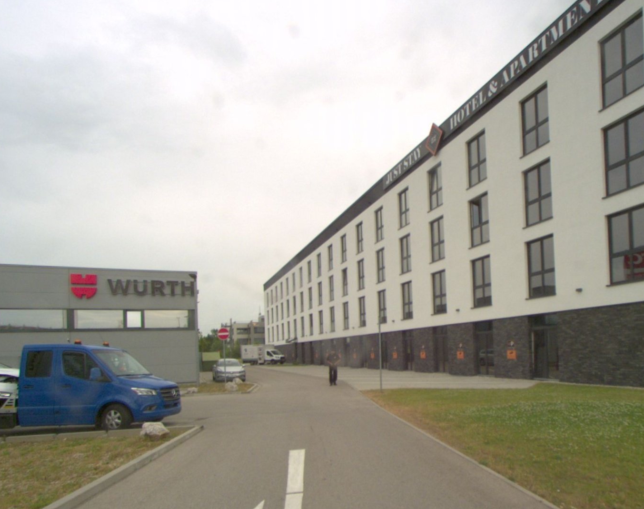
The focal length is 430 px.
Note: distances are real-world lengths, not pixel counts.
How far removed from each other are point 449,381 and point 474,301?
4.66m

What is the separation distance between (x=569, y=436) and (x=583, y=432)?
39cm

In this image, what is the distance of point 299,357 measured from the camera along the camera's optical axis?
56094 millimetres

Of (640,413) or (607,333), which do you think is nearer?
(640,413)

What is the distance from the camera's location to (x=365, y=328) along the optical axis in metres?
36.1

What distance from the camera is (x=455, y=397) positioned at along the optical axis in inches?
534

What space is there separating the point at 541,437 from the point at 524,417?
2.16 metres

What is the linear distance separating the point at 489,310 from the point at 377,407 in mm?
10498

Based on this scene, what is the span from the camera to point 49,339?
24373 mm

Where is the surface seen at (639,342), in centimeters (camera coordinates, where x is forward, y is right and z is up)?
(1279, 1059, -274)

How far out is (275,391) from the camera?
19.8m

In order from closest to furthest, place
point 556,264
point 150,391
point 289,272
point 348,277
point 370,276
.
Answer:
1. point 150,391
2. point 556,264
3. point 370,276
4. point 348,277
5. point 289,272

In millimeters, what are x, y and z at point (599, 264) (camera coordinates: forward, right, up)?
(14813, 10158, -246)

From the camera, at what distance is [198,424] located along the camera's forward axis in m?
12.4

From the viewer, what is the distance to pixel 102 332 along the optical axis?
82.2ft

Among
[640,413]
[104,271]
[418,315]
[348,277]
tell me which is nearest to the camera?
[640,413]

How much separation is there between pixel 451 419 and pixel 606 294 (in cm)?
917

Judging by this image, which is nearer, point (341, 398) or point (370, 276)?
point (341, 398)

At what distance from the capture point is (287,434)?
9.24 m

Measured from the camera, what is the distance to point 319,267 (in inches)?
1987

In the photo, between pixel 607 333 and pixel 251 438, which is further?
pixel 607 333

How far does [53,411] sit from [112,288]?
1571 cm

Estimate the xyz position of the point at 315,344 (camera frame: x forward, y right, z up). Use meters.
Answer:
(50.57, -0.50, -10.47)
